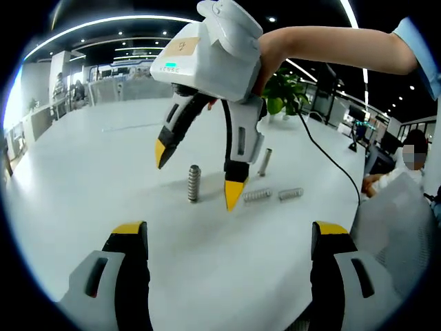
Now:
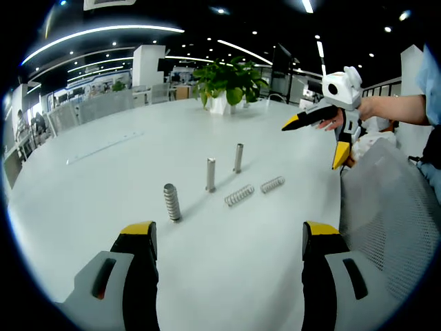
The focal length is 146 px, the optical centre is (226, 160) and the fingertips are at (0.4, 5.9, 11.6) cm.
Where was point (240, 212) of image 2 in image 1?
[253, 210]
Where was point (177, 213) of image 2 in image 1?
[195, 194]
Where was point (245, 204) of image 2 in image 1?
[261, 205]
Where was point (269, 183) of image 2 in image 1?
[287, 192]
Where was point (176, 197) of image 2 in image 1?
[198, 179]
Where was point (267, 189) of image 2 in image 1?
[284, 197]
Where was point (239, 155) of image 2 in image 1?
[266, 159]
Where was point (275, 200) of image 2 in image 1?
[290, 209]
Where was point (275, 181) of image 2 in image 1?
[294, 191]
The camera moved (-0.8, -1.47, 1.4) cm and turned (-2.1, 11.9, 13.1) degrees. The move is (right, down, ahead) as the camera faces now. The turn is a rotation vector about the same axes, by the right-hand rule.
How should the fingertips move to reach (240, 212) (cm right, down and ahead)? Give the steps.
In image 1: (253, 210)
Lens distortion: small
Without the rotation = (253, 210) rotated by (2.1, -11.9, -13.1) degrees = (232, 199)
Disparity in y = 199 - 212 = -13 px
Pixels from centre = 199 - 160 = 39 px
Depth = (focal length * move down - pixels from centre * move ahead) / disparity = (146 * (-1.47) - 39 * 1.4) / (-13) = (-214.62 - 54.6) / (-13) = -269.22 / (-13) = 20.7 cm
Right of the camera ≈ 2.0 cm
Down from the camera ≈ 7.8 cm
Offset = (right, down, depth) - fingertips = (2.0, 7.8, 20.7) - (0.4, 5.9, 11.6) = (1.6, 1.9, 9.1) cm
Would closing now pinch that exact spot? no
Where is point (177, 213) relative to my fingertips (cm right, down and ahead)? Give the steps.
In image 1: (195, 194)
Lens distortion: too large to triangulate
Depth ≈ 17.3 cm
Right of the camera ≈ -6.4 cm
Down from the camera ≈ 6.8 cm
Offset = (right, down, depth) - fingertips = (-6.4, 6.8, 17.3) - (0.4, 5.9, 11.6) = (-6.8, 0.9, 5.7) cm
Would closing now pinch that exact spot? no
